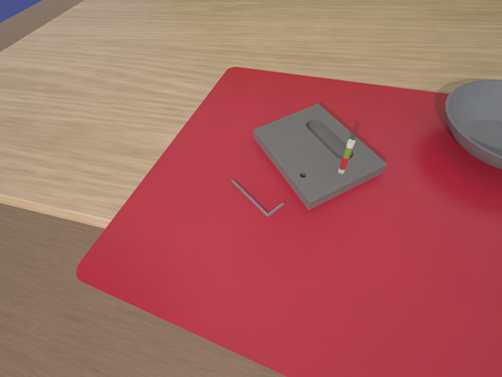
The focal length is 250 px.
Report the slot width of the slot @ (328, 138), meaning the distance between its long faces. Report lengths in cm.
about 2.1 centimeters
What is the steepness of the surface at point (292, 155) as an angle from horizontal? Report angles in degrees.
about 0 deg
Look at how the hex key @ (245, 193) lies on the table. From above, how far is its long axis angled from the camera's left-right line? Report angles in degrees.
about 51 deg
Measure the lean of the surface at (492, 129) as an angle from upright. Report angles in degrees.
about 90 deg
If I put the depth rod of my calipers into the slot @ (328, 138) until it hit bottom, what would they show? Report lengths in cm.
about 0.7 centimeters
